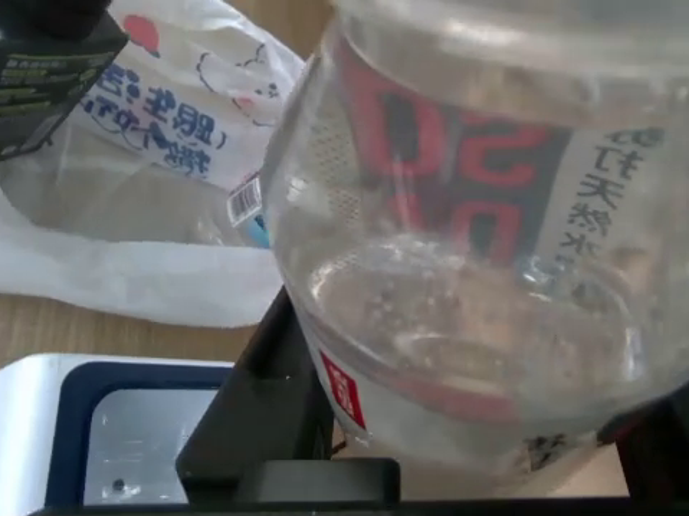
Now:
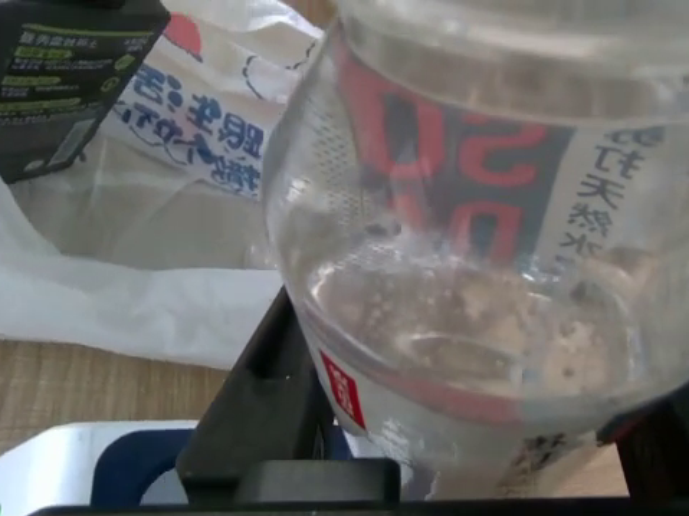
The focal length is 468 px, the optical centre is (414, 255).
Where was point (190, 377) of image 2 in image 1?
[139, 327]
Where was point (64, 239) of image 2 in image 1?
[34, 212]
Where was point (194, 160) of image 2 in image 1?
[150, 145]
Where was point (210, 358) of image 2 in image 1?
[154, 314]
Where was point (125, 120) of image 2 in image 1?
[88, 110]
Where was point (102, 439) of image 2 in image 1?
[67, 365]
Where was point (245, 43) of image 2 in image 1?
[199, 41]
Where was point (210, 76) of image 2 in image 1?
[166, 71]
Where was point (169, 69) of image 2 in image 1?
[128, 65]
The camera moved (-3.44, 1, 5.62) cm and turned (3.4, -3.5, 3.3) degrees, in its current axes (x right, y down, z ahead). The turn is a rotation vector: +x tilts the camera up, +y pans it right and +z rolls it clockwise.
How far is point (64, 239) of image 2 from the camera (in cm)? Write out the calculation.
Match in image 1: (34, 212)
Lens distortion: small
With the camera's turn undone = (34, 212) rotated by (-3.4, 3.5, -3.3) degrees = (79, 261)
Parallax in y = 261 - 239 = 22 px
Pixels from centre = 261 - 255 = 6 px
Depth = (focal length * move down - pixels from centre * move ahead) / parallax = (468 * 1 - 6 * 5.62) / 22 = (468 - 33.72) / 22 = 434.28 / 22 = 19.7 cm
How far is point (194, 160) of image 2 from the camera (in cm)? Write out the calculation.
Match in image 1: (150, 145)
Lens distortion: small
With the camera's turn undone = (150, 145) rotated by (-3.4, 3.5, -3.3) degrees = (184, 191)
Parallax in y = 191 - 160 = 31 px
Pixels from centre = 191 - 255 = -64 px
Depth = (focal length * move down - pixels from centre * move ahead) / parallax = (468 * 1 - (-64) * 5.62) / 31 = (468 - (-359.68)) / 31 = 827.68 / 31 = 26.7 cm
